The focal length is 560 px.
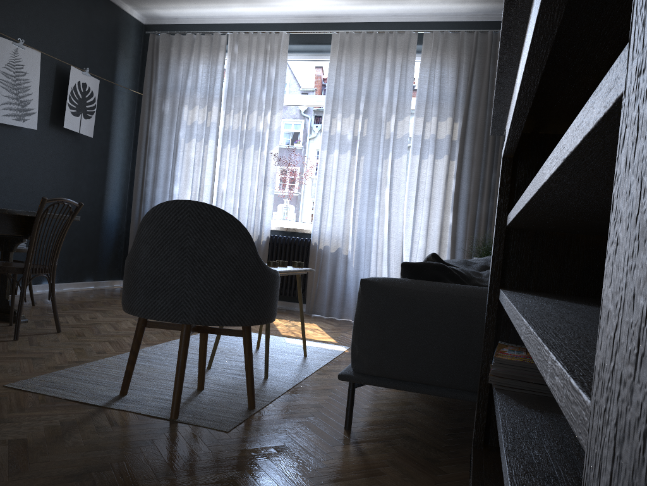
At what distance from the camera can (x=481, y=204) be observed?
5092 millimetres

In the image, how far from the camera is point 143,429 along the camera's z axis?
1.94 metres

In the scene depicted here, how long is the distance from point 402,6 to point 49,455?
4896 mm

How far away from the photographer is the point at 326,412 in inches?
92.3

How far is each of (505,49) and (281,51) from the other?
15.8 ft

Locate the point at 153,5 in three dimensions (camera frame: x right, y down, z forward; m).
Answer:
(-1.77, -2.56, 5.83)

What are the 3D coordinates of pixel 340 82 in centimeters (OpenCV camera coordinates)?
(16, -165, 546)

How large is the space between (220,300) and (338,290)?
3389 millimetres

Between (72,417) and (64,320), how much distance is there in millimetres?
2090

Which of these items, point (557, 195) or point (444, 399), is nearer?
point (557, 195)

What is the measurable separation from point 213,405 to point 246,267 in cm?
60

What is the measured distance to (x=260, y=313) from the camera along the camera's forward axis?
221 centimetres

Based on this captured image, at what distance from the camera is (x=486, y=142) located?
509 cm

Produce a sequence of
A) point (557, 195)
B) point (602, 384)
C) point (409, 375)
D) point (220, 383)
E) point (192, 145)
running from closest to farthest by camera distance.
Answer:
point (602, 384), point (557, 195), point (409, 375), point (220, 383), point (192, 145)

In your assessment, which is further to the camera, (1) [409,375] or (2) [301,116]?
(2) [301,116]

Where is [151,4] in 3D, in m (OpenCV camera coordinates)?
(-1.78, -2.56, 5.81)

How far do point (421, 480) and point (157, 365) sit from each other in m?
1.61

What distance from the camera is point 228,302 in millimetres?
2106

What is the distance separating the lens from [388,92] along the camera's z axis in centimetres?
532

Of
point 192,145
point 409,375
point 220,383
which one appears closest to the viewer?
point 409,375

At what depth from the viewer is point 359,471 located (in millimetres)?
1764

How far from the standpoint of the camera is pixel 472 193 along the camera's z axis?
5089mm

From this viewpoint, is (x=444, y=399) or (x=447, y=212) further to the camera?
(x=447, y=212)
